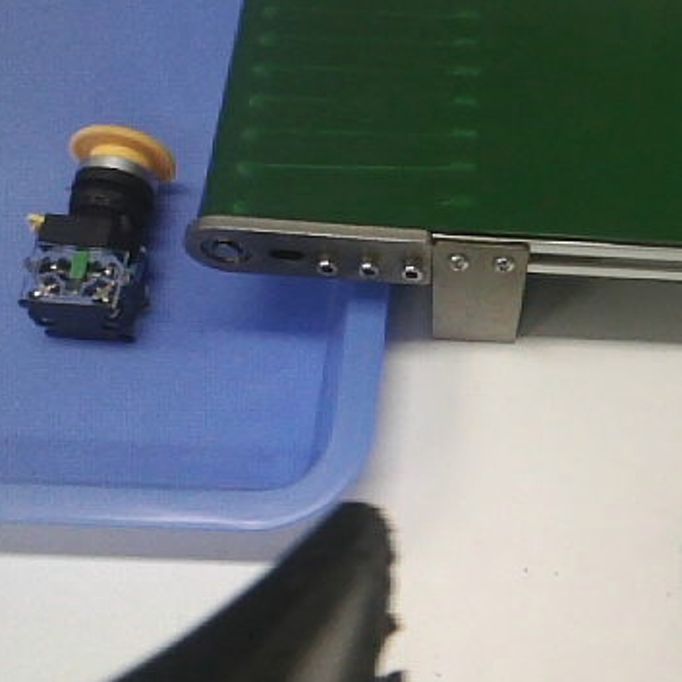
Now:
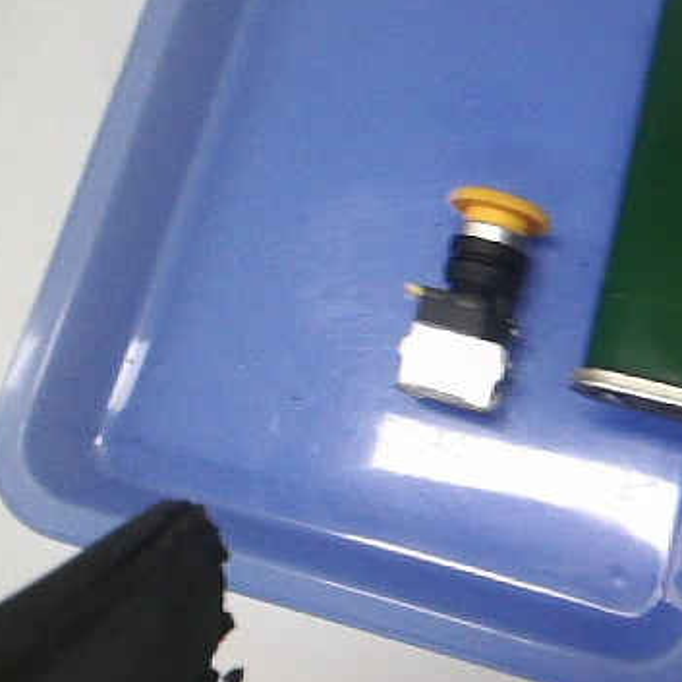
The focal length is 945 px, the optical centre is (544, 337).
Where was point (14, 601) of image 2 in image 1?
on the gripper
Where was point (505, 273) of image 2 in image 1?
[129, 197]
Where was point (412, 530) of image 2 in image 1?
[49, 449]
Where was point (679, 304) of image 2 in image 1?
[276, 165]
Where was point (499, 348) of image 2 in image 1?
[123, 254]
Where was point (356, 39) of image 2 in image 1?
out of view
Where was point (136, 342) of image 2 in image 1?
out of view
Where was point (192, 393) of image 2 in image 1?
out of view
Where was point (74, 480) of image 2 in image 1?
out of view
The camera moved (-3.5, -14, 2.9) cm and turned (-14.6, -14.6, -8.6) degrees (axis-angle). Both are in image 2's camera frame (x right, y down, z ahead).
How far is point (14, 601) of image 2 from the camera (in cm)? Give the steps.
In image 1: it moves with the camera, so can't triangulate
Estimated depth ≈ 7.4 cm
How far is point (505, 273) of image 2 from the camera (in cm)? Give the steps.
In image 1: (129, 197)
Lens distortion: small
With the camera's turn undone = (129, 197) rotated by (14.6, 14.6, 8.6) degrees = (415, -89)
Disparity in y = -89 - 273 = -362 px
Pixels from centre = -89 - 337 = -426 px
Depth = (focal length * move down - pixels from centre * move ahead) / disparity = (945 * (-14) - (-426) * 2.9) / (-362) = (-13230 - (-1235.4)) / (-362) = -11994.6 / (-362) = 33.1 cm
